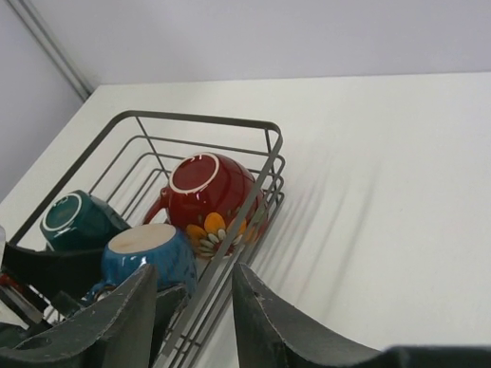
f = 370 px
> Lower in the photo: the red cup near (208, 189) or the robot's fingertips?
The robot's fingertips.
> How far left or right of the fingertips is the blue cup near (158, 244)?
0.034 metres left.
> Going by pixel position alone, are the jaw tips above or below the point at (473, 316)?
Above.
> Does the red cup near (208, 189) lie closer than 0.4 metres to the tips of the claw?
Yep.
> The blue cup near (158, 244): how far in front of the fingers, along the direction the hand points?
0.107 metres.
